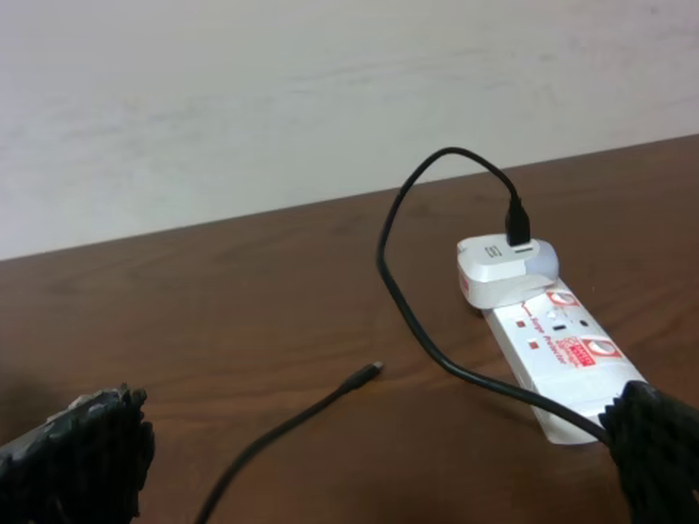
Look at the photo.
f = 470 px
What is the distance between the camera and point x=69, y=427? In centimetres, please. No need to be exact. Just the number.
8
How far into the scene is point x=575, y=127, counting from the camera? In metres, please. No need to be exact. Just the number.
0.59
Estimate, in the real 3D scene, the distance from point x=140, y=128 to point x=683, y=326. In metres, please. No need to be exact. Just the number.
0.57
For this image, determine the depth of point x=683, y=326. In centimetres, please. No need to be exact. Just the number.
32
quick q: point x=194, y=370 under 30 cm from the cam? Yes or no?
no
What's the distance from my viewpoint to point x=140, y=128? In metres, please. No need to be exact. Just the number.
0.56
